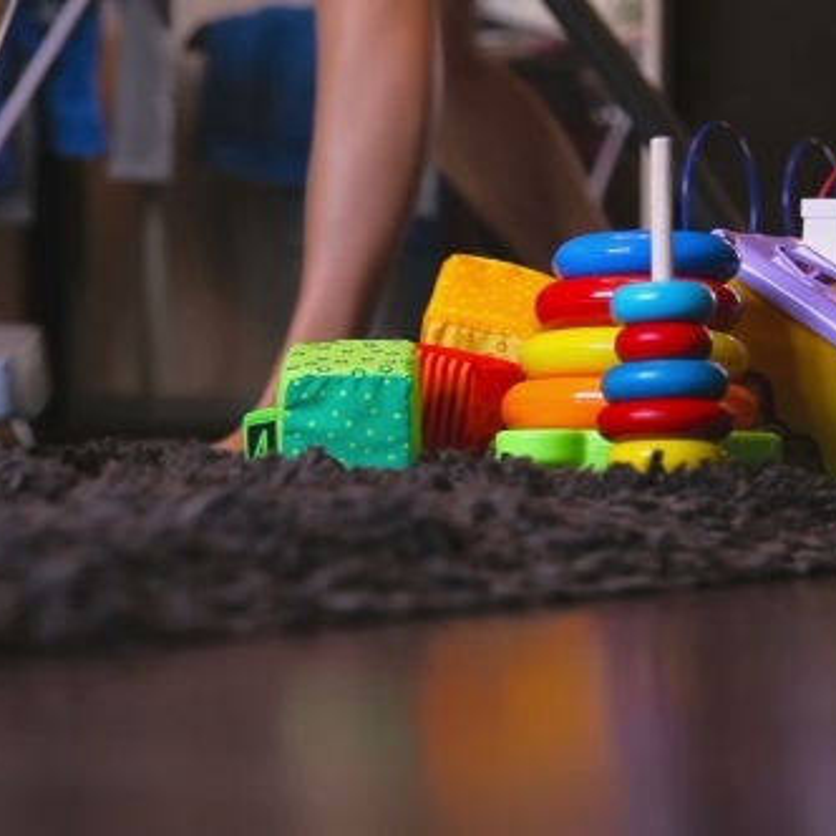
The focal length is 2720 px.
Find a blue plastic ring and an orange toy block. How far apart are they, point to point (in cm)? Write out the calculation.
Blue plastic ring: at (638, 255), depth: about 147.1 cm
Orange toy block: at (484, 308), depth: about 167.7 cm
Gap across the image: about 7.4 cm
Depth gap = 167.7 - 147.1 = 20.6 cm
Distance = sqrt(gap across the image^2 + depth gap^2) = sqrt(7.4^2 + 20.6^2) = 21.9 cm
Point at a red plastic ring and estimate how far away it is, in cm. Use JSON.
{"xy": [603, 290], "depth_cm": 147.8}
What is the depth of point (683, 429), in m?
1.39
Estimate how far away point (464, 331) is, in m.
1.68
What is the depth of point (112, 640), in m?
0.96
